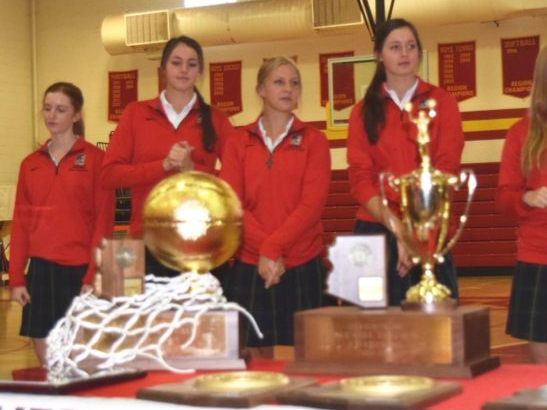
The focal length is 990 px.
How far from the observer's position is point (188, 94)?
3.43 meters

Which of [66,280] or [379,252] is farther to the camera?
[66,280]

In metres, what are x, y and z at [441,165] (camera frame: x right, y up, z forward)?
(0.49, 0.12, 2.89)

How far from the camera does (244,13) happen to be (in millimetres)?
14049

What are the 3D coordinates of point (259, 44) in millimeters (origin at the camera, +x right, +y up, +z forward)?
(-207, 2391, 14809)

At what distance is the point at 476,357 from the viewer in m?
1.78

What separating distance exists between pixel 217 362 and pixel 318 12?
40.1 feet

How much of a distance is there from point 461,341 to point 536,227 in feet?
3.51

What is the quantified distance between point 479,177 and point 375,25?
4617 mm

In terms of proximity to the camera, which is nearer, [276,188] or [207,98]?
[276,188]

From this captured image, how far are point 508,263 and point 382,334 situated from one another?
12500mm

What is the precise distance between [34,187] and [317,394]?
2.34m

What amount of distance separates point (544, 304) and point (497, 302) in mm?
7752

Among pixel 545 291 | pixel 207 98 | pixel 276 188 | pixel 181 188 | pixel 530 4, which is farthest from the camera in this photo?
pixel 207 98

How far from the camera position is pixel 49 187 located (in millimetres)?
3578

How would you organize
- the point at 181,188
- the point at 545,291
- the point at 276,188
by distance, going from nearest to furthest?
the point at 181,188 < the point at 545,291 < the point at 276,188

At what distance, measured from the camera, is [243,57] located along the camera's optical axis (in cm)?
1497

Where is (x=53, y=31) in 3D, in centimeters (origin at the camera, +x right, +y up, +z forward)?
(-355, 280, 1611)

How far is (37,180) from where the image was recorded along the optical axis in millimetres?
3605

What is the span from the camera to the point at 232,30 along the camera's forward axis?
1411cm

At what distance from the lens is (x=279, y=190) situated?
320 centimetres

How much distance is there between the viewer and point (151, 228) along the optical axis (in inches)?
74.0

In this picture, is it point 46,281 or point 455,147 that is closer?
point 455,147
